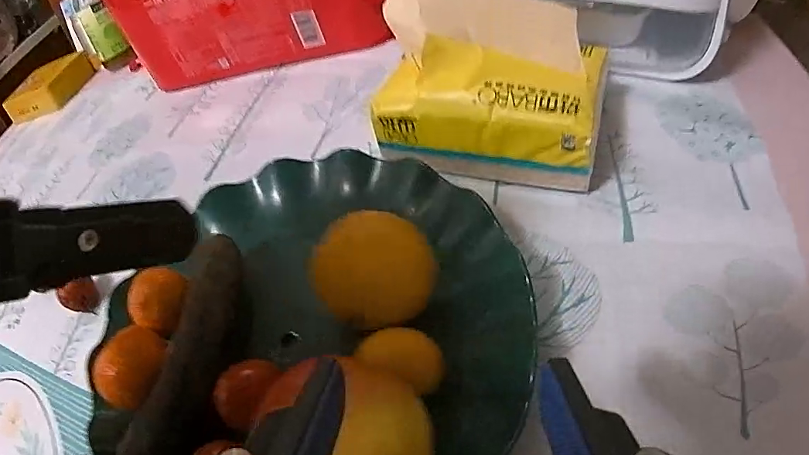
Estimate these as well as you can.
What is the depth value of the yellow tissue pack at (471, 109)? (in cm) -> 25.3 centimeters
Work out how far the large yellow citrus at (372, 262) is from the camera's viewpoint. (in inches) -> 7.8 inches
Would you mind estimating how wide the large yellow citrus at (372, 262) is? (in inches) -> 2.2 inches
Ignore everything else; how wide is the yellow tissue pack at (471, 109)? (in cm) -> 7.7 centimeters
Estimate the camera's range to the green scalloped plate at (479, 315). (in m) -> 0.213 meters
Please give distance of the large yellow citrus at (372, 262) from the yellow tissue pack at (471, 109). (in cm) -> 10.8 centimeters
